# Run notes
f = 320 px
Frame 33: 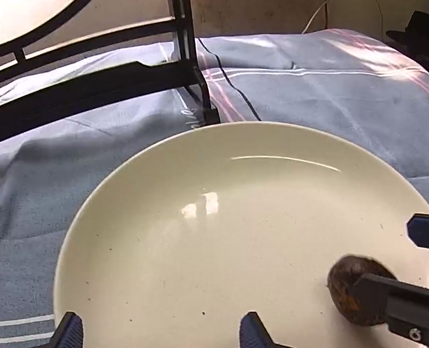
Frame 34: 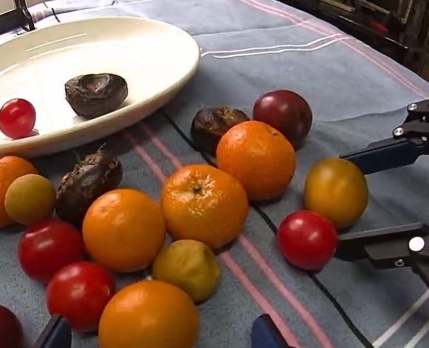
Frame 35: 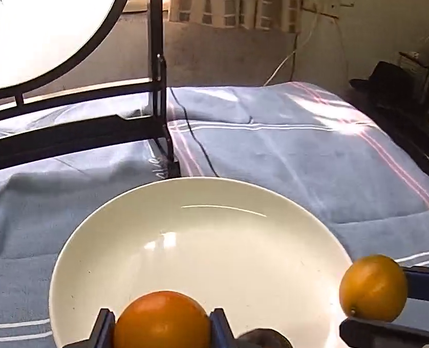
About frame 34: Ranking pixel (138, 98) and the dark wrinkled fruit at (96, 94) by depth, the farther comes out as pixel (138, 98).
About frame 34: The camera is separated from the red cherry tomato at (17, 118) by 185 millimetres.
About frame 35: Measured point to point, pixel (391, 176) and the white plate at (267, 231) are 278 millimetres apart.
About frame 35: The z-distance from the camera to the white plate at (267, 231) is 312 millimetres.
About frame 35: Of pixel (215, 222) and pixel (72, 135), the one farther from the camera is pixel (72, 135).
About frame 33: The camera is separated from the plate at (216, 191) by 241 millimetres.
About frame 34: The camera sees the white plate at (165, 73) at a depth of 274 millimetres.
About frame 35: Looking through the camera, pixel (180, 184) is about 324 millimetres away.
